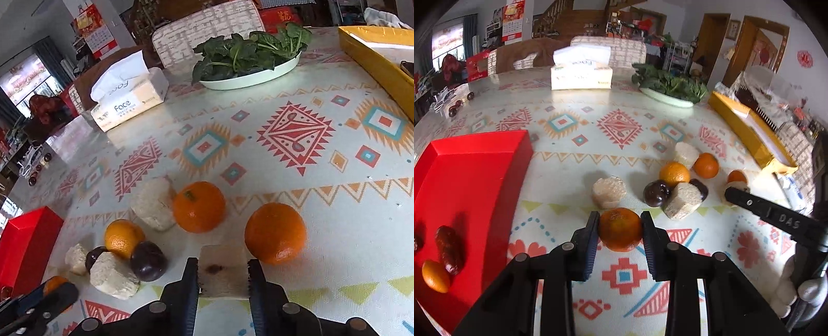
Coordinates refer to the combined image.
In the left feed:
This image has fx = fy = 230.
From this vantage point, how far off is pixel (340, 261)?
Approximately 10.4 centimeters

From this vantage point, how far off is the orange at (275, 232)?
Approximately 10.8 centimeters

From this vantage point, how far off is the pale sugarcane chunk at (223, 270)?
Approximately 10.3 centimeters

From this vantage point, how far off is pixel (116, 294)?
Approximately 13.0 centimeters

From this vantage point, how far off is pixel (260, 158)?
Approximately 19.0 centimeters

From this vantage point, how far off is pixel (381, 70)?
Approximately 18.3 centimeters

